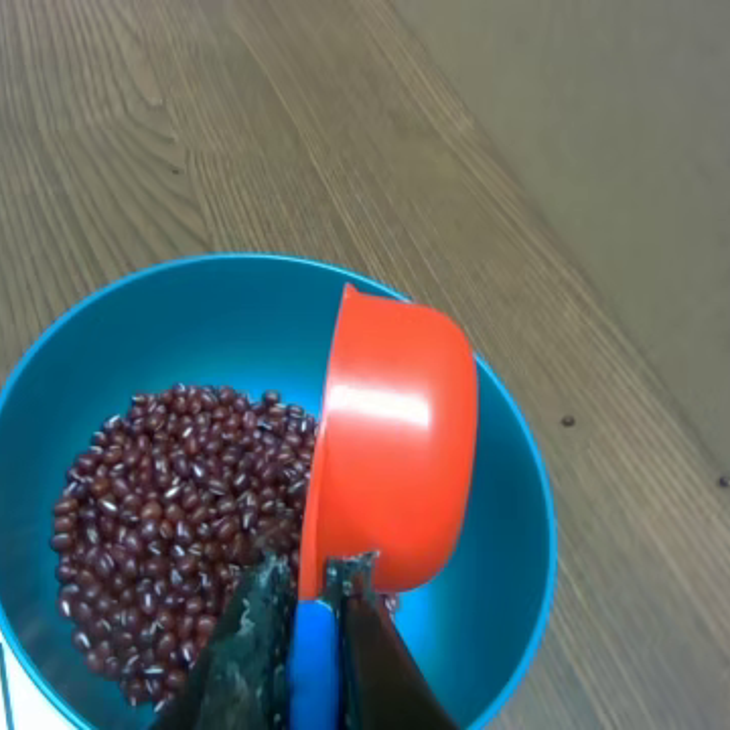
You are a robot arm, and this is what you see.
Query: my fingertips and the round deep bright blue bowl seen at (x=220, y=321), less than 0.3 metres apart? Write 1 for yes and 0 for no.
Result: 1
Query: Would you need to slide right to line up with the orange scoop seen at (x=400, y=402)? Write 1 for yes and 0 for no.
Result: 1
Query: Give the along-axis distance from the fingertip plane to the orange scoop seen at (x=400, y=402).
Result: About 30 millimetres.
